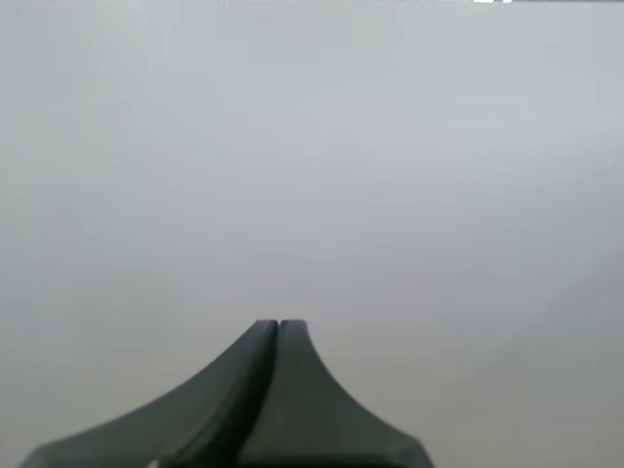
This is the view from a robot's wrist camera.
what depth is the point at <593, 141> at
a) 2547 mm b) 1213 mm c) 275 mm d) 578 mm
d)
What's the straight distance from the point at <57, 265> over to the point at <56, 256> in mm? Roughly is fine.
13 mm
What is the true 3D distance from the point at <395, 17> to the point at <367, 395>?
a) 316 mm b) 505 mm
b)
